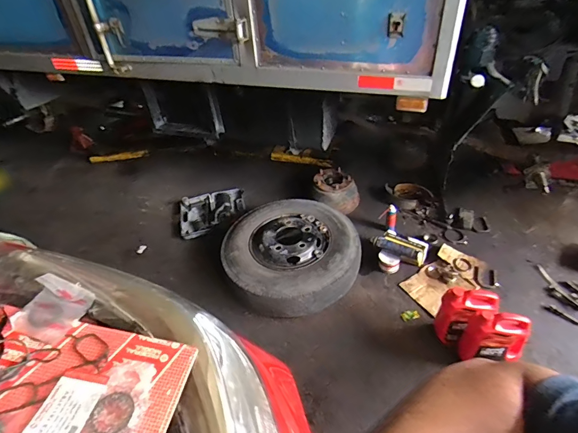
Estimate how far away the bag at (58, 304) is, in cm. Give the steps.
Edges: (70, 282), (33, 338)
Actual size ≈ 11.2 cm
Apparent size = √((70 - 33)² + (338 - 282)²) = 67 px
Focal length ≈ 350 px
Depth = focal length · actual size / apparent size = 350 · 11.2 / 67 = 58.5 cm
